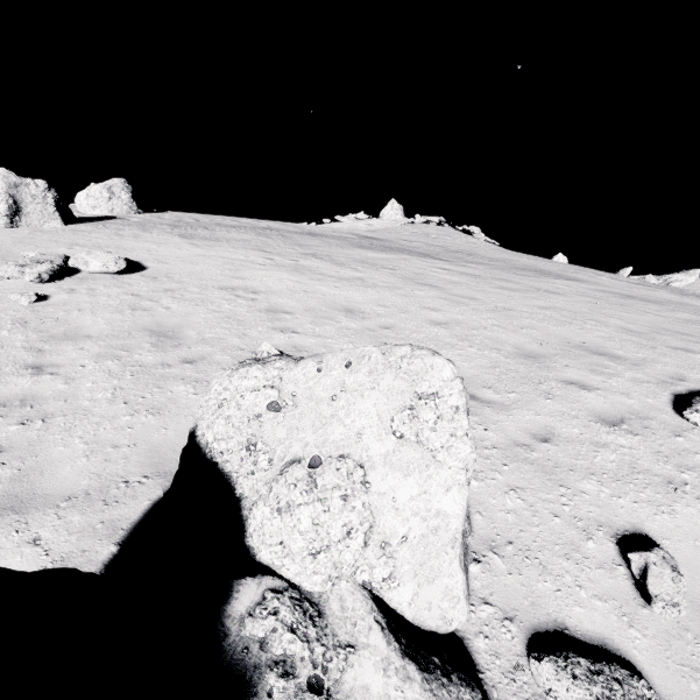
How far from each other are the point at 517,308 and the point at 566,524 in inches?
308

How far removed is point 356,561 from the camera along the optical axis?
272cm

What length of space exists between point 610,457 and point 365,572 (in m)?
4.09

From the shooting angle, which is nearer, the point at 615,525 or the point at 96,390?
the point at 615,525

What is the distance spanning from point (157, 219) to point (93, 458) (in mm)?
20628

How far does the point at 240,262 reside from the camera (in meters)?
13.2

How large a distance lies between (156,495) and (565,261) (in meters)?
87.9

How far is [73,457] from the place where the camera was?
450cm

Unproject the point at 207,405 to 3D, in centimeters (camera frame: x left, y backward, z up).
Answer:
(129, -341, -51)

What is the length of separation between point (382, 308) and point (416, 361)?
6847mm

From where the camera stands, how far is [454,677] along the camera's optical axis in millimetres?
2566

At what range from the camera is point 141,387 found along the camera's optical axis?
5857 mm

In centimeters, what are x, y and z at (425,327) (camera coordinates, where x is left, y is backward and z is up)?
(-178, -871, 52)

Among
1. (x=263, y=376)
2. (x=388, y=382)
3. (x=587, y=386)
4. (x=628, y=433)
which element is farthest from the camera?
(x=587, y=386)

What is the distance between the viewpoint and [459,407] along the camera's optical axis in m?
2.97

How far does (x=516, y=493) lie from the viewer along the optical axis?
435cm

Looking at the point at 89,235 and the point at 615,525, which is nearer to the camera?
the point at 615,525

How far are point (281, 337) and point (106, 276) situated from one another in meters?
6.53

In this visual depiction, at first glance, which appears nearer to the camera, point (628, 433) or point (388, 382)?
point (388, 382)

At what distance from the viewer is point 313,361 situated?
3407 mm

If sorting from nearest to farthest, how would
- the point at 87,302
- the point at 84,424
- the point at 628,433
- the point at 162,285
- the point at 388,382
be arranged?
the point at 388,382, the point at 84,424, the point at 628,433, the point at 87,302, the point at 162,285

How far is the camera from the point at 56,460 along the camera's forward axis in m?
4.43

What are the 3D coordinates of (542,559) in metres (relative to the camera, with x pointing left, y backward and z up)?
(-1.88, -3.62, -2.05)
